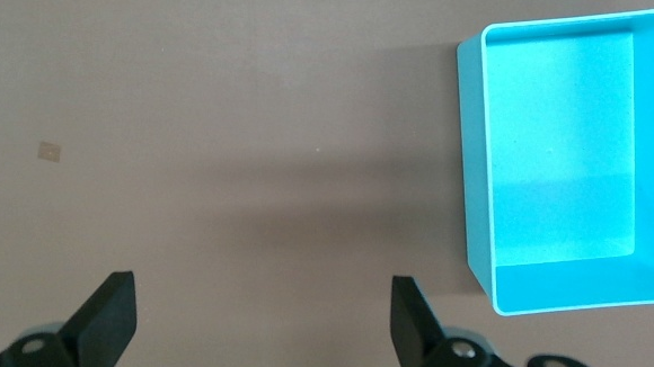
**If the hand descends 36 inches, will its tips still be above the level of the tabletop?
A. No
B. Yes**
A

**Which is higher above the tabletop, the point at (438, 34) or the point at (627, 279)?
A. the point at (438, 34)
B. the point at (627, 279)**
B

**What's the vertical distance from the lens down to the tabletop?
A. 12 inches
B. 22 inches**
B

